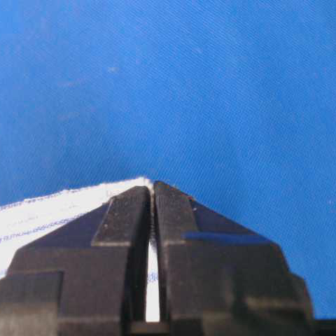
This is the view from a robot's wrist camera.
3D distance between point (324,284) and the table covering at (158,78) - 14.2 cm
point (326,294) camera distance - 24.4 cm
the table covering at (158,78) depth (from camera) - 24.6 cm
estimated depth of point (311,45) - 26.3 cm
